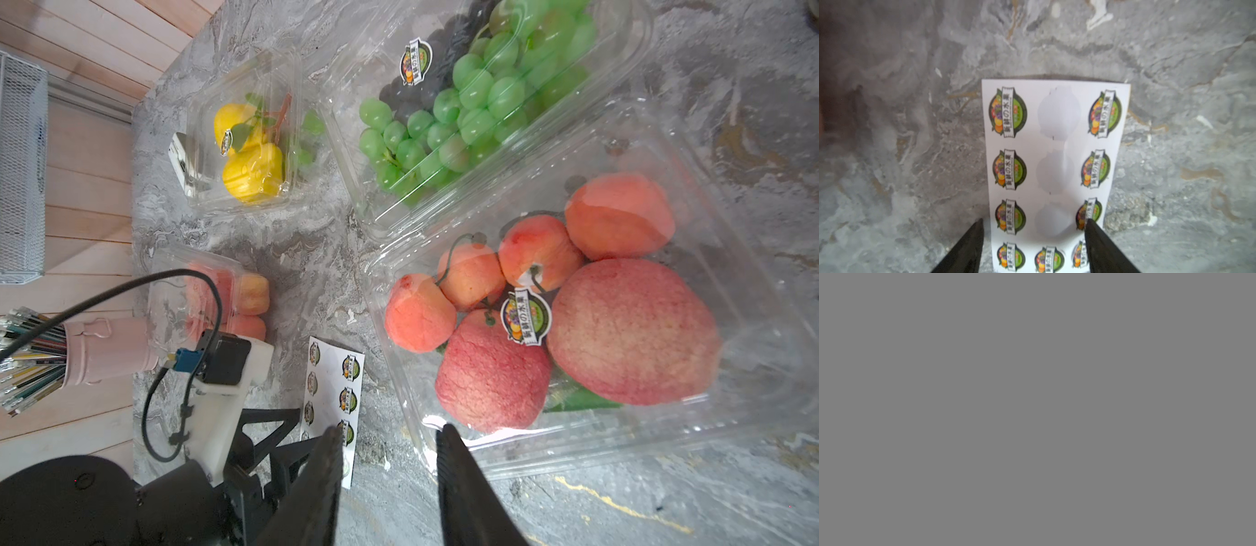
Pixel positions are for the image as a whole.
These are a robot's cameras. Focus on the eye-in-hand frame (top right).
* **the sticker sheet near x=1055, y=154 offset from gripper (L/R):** 1 cm to the right
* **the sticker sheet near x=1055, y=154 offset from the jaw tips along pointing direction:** 1 cm
